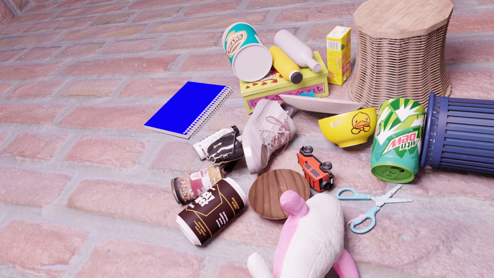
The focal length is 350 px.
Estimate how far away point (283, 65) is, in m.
0.848
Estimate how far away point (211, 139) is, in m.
0.825
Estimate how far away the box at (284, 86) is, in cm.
92.4
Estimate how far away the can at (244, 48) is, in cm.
90.7
